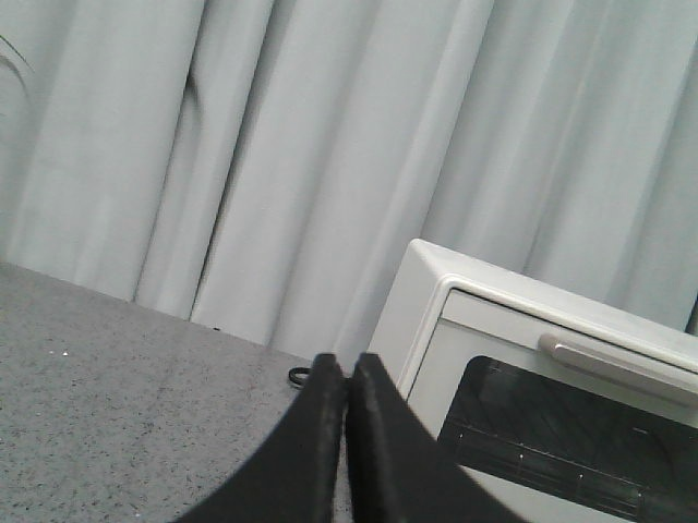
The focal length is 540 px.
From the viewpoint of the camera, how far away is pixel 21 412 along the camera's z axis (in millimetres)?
408

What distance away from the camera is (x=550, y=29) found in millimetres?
646

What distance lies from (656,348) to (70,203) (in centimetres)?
63.9

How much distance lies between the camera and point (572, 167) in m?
0.70

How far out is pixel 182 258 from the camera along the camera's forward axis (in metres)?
0.67

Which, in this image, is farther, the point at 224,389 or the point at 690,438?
the point at 224,389

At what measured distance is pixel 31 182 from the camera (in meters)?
0.66

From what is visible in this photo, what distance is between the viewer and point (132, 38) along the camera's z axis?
0.64m

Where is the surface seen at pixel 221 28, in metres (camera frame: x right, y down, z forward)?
(-0.152, -0.251, 0.643)

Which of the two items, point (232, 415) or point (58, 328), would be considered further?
point (58, 328)

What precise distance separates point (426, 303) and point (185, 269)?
36.9 centimetres

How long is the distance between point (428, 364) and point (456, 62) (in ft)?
1.31

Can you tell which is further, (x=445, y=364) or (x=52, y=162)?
(x=52, y=162)

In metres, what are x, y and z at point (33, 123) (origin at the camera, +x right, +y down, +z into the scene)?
(-0.381, -0.140, 0.654)

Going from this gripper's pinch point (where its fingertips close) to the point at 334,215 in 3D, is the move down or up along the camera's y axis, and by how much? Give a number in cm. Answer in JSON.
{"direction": "up", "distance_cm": 6.5}

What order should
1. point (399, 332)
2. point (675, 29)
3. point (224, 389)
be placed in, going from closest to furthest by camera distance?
point (399, 332)
point (224, 389)
point (675, 29)

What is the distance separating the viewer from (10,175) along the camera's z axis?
65.8cm

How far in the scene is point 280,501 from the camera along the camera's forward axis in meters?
0.06

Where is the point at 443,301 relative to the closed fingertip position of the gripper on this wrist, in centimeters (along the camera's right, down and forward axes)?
(6.9, 1.2, 27.8)

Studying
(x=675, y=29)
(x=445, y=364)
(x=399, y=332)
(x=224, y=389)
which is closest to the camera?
(x=445, y=364)

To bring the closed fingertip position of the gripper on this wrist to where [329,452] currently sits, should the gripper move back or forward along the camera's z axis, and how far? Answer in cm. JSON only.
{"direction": "back", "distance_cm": 4.1}

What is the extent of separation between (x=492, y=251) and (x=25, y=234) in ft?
1.92

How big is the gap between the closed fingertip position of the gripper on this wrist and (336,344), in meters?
0.59

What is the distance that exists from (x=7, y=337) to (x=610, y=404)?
0.52m

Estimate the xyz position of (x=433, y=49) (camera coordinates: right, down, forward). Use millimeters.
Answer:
(102, -232, 658)

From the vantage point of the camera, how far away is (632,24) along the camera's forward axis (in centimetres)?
66.8

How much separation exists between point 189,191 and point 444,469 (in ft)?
2.08
